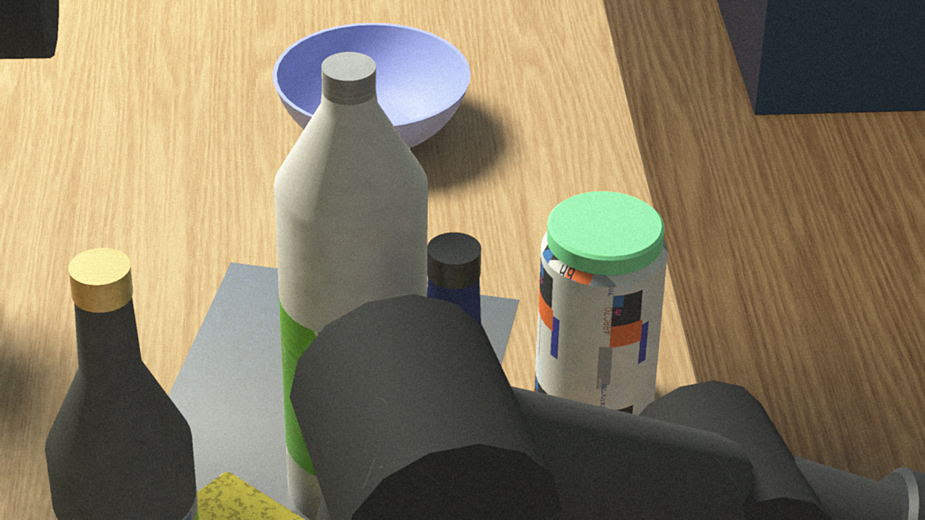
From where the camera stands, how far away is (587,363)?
4.436 feet

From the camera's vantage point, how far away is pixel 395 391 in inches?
25.90

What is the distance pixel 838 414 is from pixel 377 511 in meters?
2.295

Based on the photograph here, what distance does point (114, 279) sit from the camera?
1.031m

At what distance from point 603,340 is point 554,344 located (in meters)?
0.035

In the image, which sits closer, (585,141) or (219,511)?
(219,511)

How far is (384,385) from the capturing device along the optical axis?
66.2 cm

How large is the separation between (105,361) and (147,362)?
40.0cm

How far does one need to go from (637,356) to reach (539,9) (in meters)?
0.564

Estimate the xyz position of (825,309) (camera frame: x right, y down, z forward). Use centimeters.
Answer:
(52.0, 7.1, 305.3)

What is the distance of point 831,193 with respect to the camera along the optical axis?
3287 millimetres

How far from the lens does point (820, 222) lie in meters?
3.224

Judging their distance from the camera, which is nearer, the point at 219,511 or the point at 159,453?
the point at 159,453

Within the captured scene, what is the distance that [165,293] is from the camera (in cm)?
151.5

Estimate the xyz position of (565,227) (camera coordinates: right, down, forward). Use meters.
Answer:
(0.064, -0.020, 1.329)

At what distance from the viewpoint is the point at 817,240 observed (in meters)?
3.188

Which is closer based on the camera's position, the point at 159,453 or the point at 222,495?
the point at 159,453
